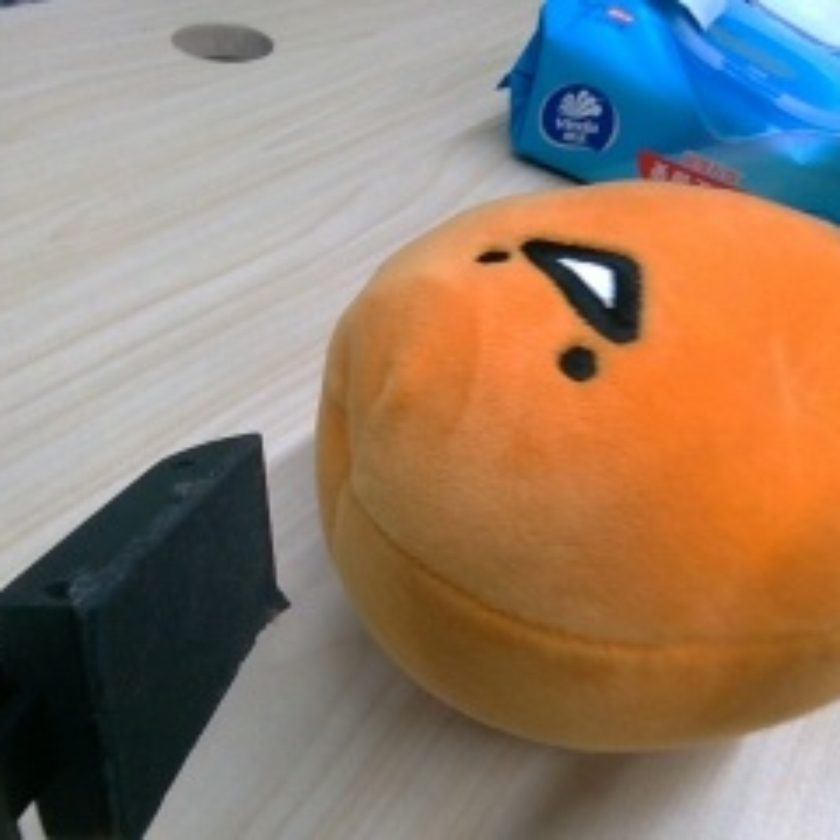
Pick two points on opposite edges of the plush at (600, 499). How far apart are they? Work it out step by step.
Physical span ~ 11.2 cm
Edge pixels: (432, 690), (838, 231)
Span in the image = sqrt((838 - 432)**2 + (690 - 231)**2) = 613 px
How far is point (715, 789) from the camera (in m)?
0.17
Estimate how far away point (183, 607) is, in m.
0.07
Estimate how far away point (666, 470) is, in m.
0.11
